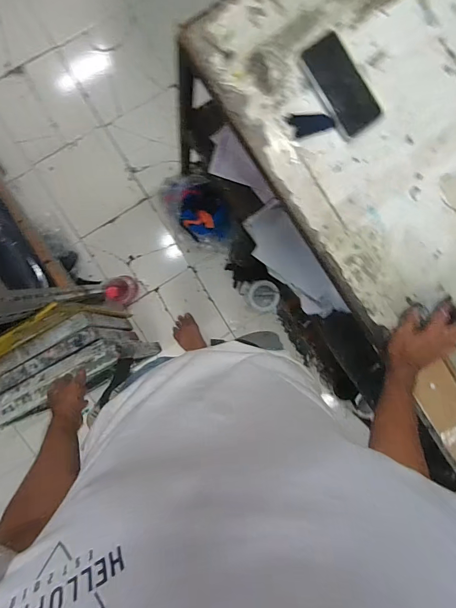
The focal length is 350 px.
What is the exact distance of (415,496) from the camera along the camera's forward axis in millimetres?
233

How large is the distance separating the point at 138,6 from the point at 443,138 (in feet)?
3.955

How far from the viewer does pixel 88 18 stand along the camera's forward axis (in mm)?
1239

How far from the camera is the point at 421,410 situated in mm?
656

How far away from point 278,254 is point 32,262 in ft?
1.998

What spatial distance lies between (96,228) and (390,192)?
3.338ft

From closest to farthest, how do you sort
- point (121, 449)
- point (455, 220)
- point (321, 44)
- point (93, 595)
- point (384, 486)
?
1. point (93, 595)
2. point (384, 486)
3. point (121, 449)
4. point (321, 44)
5. point (455, 220)

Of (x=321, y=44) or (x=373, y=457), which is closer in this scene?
(x=373, y=457)

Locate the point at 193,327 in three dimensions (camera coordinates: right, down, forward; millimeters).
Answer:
(-134, 92, 1362)

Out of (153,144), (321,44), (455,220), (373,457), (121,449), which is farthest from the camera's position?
(153,144)

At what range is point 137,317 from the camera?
1336mm

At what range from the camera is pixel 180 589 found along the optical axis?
17.5cm

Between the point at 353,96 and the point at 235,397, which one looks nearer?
the point at 235,397

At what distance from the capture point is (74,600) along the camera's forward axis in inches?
7.00

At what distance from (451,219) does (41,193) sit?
1.236 metres

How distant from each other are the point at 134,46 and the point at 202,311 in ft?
3.183

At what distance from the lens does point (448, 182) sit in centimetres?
62.3

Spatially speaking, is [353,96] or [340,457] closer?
[340,457]

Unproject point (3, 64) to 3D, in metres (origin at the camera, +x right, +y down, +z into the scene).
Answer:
(-0.761, -0.810, 1.201)

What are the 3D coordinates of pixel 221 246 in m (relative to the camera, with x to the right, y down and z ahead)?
(-0.023, -0.202, 1.237)

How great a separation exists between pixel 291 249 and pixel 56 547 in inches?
30.91

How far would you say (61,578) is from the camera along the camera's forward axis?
0.620 feet

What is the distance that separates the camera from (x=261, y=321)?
4.586ft
